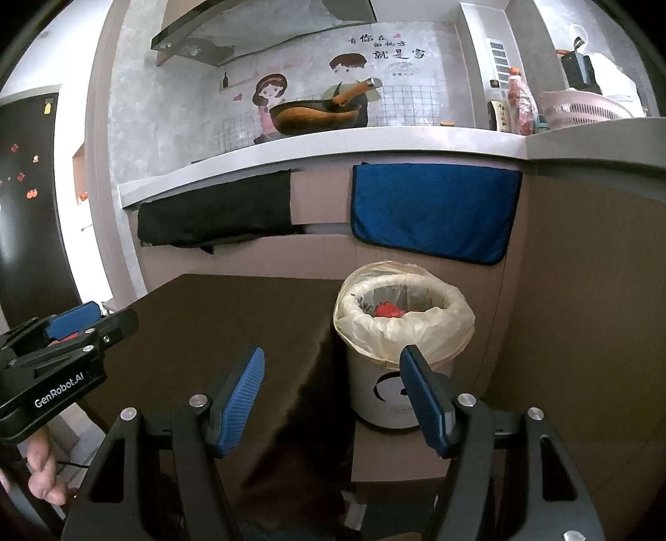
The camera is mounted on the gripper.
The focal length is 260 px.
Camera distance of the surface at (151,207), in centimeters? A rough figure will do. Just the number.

71

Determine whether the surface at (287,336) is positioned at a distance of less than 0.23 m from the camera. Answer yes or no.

no

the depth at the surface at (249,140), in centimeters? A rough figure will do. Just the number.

111

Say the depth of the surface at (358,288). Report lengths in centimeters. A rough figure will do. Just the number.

53

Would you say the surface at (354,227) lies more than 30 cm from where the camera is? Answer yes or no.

yes

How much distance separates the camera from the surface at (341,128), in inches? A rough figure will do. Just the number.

28

